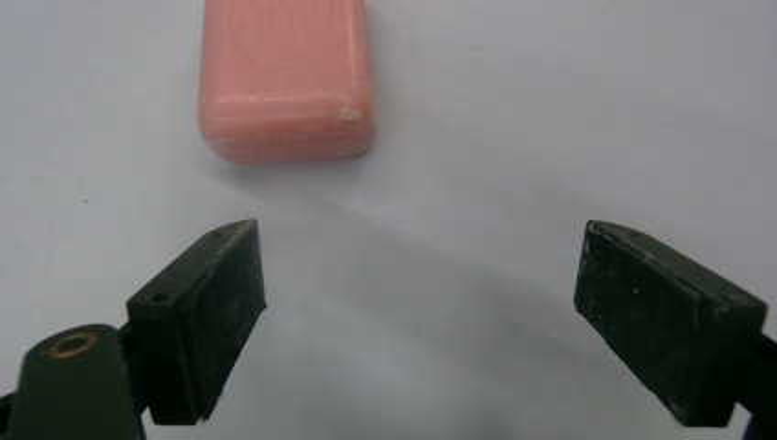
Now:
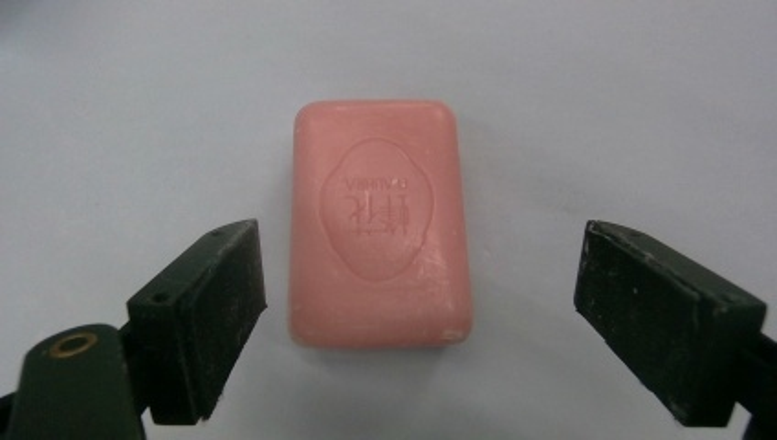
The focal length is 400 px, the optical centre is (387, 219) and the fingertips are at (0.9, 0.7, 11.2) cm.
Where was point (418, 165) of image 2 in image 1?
out of view
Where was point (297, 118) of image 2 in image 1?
out of view
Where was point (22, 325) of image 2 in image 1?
out of view
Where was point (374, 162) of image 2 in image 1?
out of view
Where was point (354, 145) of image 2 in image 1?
out of view
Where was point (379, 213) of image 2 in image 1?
[281, 20]
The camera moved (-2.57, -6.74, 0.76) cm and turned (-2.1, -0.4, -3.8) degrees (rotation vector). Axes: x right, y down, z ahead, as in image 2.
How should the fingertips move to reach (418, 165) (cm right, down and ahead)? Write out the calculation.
In image 1: out of view, so can't triangulate
Depth ≈ 11.8 cm
Right of the camera = (x - centre x) × depth / focal length = (418 - 387) × 11.8 / 400 = 0.9 cm
Down from the camera = (y - centre y) × depth / focal length = (165 - 219) × 11.8 / 400 = -1.6 cm
From the fingertips = (right, down, depth) - fingertips = (0.9, -1.6, 11.8) - (0.9, 0.7, 11.2) = (0.0, -2.3, 0.6) cm
Is that point where the fingertips would close? no
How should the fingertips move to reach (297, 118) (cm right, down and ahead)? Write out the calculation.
In image 1: out of view, so can't triangulate
Depth ≈ 12.5 cm
Right of the camera = (x - centre x) × depth / focal length = (297 - 387) × 12.5 / 400 = -2.8 cm
Down from the camera = (y - centre y) × depth / focal length = (118 - 219) × 12.5 / 400 = -3.2 cm
From the fingertips = (right, down, depth) - fingertips = (-2.8, -3.2, 12.5) - (0.9, 0.7, 11.2) = (-3.7, -3.9, 1.3) cm
Is that point where the fingertips would close? no
